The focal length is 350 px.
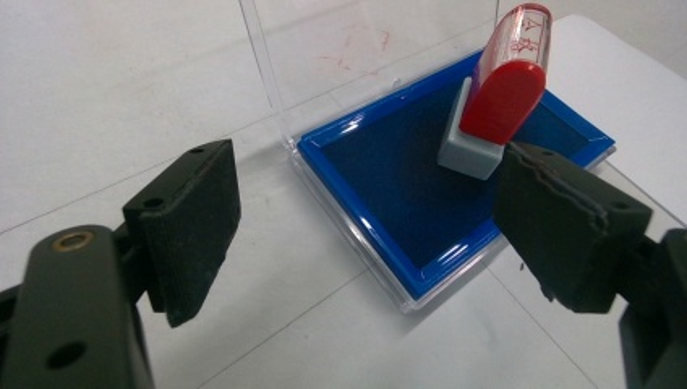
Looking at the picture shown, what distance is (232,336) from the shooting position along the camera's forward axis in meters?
0.126

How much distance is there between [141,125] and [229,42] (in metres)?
0.074

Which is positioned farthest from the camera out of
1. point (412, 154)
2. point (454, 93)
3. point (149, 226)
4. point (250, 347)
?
point (454, 93)

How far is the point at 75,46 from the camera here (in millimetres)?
194

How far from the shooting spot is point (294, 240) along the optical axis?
0.147 metres

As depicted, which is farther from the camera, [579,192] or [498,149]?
[498,149]

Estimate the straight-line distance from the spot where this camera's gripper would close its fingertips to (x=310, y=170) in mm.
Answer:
50

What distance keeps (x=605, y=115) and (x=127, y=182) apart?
255mm

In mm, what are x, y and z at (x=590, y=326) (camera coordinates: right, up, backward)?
(99, -53, -140)

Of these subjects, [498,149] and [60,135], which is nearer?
[498,149]

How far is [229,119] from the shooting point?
0.582ft

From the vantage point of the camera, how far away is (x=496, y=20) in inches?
9.66

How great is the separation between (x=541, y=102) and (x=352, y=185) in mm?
117

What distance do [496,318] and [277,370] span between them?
3.37 inches

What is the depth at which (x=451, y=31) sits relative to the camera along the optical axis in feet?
0.765

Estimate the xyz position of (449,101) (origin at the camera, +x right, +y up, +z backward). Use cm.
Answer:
(5.4, 4.7, -17.8)

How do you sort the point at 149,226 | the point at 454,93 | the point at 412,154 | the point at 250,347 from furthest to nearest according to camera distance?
the point at 454,93, the point at 412,154, the point at 250,347, the point at 149,226

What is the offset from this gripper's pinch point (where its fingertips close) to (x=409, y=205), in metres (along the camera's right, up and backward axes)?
(0.022, -0.009, -0.036)

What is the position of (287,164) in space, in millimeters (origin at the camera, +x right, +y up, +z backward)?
(-27, 14, -167)

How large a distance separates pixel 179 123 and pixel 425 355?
0.152m

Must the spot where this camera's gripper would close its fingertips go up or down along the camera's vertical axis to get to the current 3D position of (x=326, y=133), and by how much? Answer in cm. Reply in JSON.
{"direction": "up", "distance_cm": 2.3}

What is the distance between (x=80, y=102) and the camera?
6.84 inches

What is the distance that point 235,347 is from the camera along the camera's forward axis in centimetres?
12.4

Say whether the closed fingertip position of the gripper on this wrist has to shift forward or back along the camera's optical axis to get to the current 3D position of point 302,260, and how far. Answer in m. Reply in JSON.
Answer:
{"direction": "forward", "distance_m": 0.035}

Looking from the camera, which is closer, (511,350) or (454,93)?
(511,350)

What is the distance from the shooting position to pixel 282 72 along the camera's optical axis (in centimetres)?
19.8

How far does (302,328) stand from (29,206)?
0.402 ft
